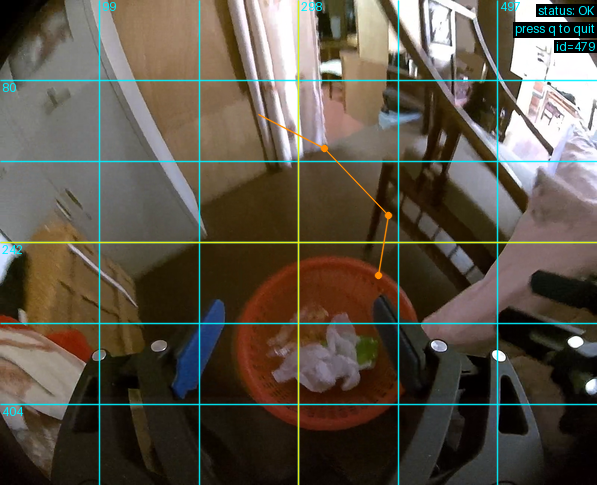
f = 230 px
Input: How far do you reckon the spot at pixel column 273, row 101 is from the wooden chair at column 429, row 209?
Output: 104.1 cm
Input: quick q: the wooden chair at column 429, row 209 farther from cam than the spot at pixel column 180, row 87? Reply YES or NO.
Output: NO
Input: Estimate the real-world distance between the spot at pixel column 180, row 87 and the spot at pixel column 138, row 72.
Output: 24.5 cm
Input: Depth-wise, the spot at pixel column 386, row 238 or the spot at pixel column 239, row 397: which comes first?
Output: The spot at pixel column 239, row 397
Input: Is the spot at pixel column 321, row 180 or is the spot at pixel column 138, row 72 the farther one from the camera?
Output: The spot at pixel column 321, row 180
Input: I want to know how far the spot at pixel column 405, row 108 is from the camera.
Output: 139.5 cm
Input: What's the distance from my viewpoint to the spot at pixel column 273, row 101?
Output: 112.5 cm
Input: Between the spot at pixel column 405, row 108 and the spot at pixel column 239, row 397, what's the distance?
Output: 197.4 cm
